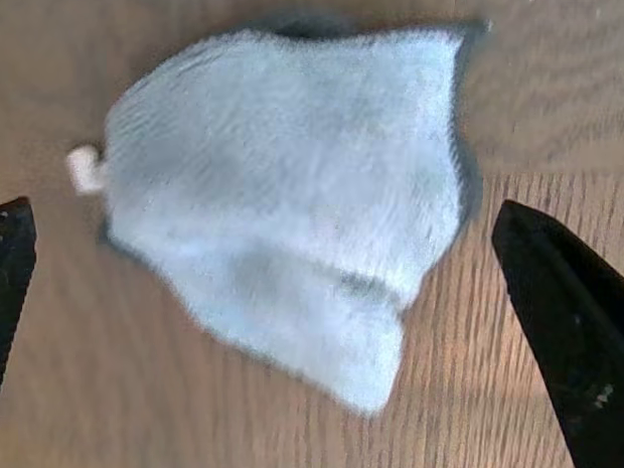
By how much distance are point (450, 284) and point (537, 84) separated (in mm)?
81

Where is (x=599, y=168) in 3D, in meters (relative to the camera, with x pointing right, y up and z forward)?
(0.096, 0.022, 0.241)

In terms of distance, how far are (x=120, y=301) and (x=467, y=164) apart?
153 millimetres

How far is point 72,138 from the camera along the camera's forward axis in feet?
0.807

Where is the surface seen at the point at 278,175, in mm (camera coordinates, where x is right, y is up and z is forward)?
(-10, 16, 178)

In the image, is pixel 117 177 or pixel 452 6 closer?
pixel 117 177

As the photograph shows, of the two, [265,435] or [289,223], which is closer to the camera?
[289,223]

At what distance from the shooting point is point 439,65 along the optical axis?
212mm

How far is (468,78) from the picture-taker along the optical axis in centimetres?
22.9

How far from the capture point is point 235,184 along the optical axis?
177 millimetres

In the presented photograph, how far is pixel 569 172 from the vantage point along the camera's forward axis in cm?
24.2

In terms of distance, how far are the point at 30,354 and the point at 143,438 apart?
0.071 metres

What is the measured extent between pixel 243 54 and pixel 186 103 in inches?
0.77

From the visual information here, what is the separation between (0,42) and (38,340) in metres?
0.139

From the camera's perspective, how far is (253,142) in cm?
17.6

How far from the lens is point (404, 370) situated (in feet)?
0.947

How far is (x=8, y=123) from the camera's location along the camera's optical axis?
0.244 metres

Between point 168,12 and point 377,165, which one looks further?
point 168,12

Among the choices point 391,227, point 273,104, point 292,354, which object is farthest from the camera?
point 292,354

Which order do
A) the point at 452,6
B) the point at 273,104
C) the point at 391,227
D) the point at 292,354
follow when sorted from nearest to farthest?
the point at 273,104 < the point at 391,227 < the point at 452,6 < the point at 292,354

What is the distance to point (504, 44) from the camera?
0.224 metres

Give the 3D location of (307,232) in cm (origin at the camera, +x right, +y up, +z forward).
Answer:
(-0.2, 0.0, 18.5)

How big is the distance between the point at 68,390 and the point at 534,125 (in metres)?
0.236
